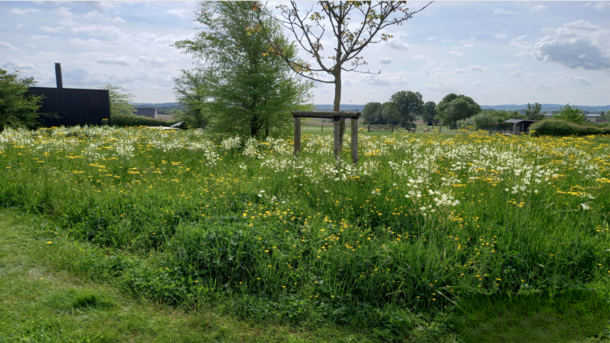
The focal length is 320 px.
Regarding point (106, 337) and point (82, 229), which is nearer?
point (106, 337)

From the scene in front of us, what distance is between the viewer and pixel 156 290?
3.39 m

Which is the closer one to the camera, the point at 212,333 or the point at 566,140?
the point at 212,333

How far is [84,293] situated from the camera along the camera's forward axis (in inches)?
130

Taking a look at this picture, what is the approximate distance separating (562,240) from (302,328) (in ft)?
11.1

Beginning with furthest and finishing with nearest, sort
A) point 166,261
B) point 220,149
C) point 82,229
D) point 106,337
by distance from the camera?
point 220,149 > point 82,229 > point 166,261 > point 106,337

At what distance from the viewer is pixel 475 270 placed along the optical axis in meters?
3.43

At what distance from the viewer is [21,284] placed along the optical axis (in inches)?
140

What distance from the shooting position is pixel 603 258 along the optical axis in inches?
146

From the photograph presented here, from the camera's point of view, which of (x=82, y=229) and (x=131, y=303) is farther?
(x=82, y=229)

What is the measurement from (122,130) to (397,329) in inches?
654

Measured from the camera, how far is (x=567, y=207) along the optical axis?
4938mm

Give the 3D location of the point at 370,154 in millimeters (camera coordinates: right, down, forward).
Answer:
(1683, -434, 8227)

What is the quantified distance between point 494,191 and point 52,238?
22.8 feet

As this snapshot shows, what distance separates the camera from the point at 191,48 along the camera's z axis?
15258mm

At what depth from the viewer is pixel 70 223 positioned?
5.09 meters

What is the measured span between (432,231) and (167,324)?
9.42 ft

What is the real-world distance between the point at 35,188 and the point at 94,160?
2.13 meters

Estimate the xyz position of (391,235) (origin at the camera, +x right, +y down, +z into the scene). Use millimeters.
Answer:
(1174, 867, 4355)

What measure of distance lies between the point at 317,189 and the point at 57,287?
383 centimetres

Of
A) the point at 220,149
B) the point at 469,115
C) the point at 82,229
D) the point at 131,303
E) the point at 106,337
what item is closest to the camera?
the point at 106,337

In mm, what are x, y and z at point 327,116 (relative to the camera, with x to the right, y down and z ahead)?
(499, -1231, 7184)

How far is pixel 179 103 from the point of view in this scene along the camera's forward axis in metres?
37.7
